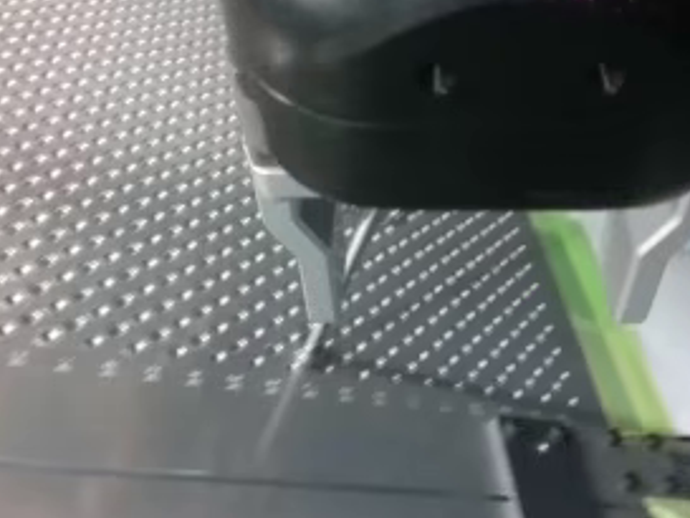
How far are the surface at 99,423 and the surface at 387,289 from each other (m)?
0.195
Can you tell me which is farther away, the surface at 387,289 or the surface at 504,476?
surface at 387,289
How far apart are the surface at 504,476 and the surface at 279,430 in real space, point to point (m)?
0.124
